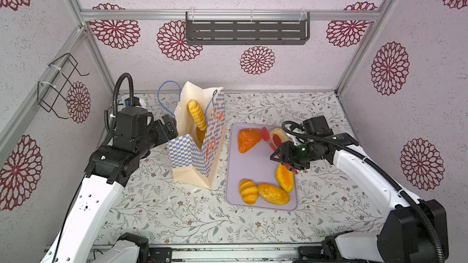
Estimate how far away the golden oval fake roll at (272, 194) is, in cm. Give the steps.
True span ≈ 11.7 cm
Opposite edges: (257, 188), (288, 201)
Apparent span = √((288 - 257)² + (201 - 188)²) = 34 px
Focal length ≈ 240 px
Distance = focal length × true span / apparent span = 240 × 11.7 / 34 = 82.6 cm
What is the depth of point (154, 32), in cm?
102.1
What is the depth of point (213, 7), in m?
0.942
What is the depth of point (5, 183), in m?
0.636
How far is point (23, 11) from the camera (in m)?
0.692
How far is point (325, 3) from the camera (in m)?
0.940
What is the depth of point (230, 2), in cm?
92.6
